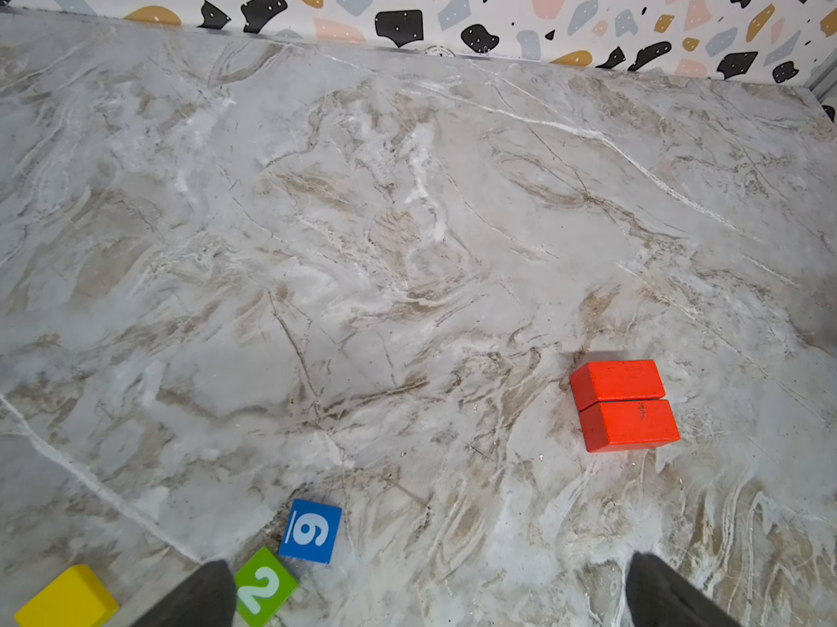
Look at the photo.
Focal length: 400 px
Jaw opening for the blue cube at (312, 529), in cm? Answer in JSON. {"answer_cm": 2.9}
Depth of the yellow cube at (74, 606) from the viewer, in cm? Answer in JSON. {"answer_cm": 20.6}
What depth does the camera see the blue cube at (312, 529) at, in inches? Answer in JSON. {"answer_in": 9.4}
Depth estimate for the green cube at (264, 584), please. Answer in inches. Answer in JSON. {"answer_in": 8.9}
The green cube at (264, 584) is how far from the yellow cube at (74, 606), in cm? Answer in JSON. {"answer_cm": 9.2}
